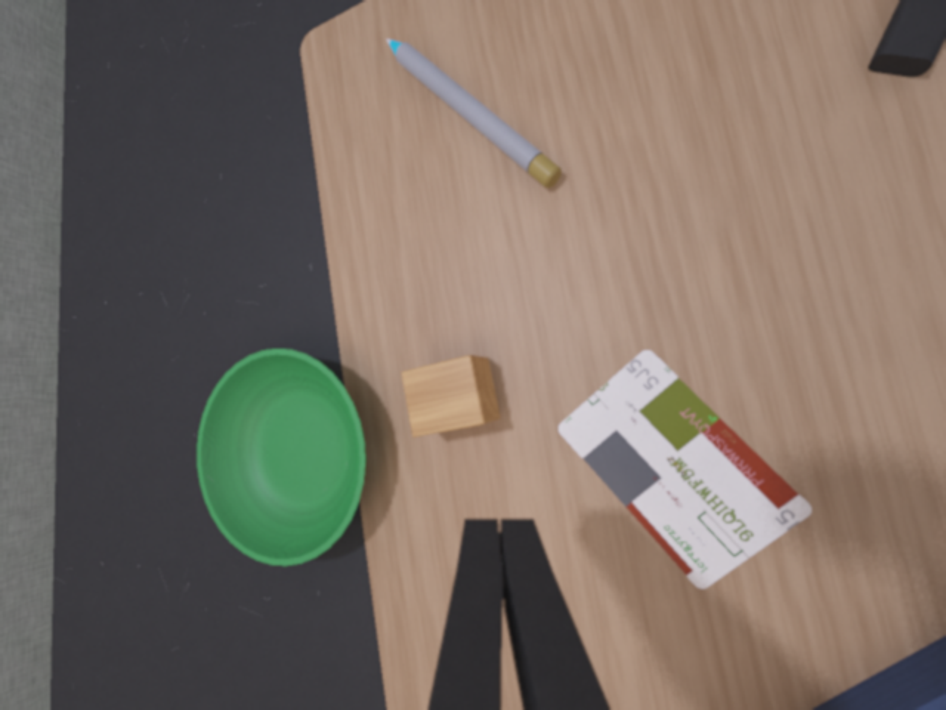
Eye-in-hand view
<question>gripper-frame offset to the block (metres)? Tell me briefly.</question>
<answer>0.016 meters to the left, 0.008 meters up and 0.075 meters forward from the fingertips.</answer>
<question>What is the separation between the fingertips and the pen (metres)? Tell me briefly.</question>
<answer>About 0.190 meters.</answer>
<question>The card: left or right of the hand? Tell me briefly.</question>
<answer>Right, judging by the image.</answer>
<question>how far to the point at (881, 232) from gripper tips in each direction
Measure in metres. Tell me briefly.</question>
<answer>0.147 meters to the right, 0.077 meters up and 0.069 meters forward to get there.</answer>
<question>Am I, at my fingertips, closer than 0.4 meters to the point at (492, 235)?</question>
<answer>Yep</answer>
